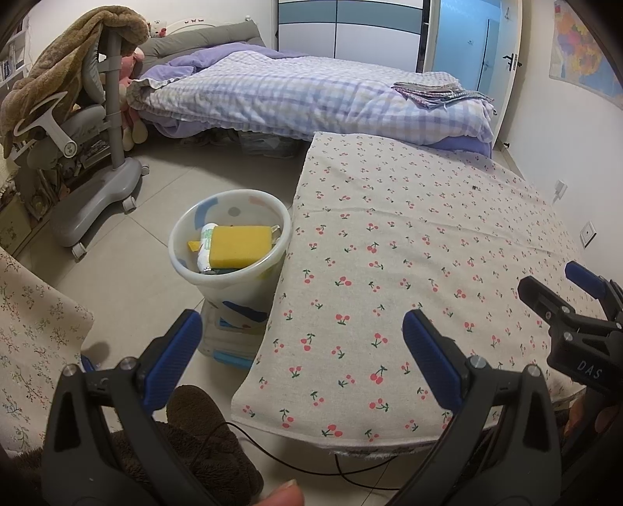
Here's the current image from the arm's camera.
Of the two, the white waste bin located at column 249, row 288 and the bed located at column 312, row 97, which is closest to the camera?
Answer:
The white waste bin.
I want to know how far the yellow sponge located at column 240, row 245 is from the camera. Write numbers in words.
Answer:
Thirty-one centimetres.
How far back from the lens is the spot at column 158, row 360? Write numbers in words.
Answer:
Seven centimetres.
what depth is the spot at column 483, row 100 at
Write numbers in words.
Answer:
Forty-two centimetres.
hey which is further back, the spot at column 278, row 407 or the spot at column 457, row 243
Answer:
The spot at column 457, row 243.
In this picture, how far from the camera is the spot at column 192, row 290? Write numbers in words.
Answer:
Sixty centimetres.
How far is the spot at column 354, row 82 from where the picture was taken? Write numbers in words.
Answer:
Fifty-eight centimetres.
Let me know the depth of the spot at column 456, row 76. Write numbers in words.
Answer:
Two hundred forty-five centimetres.
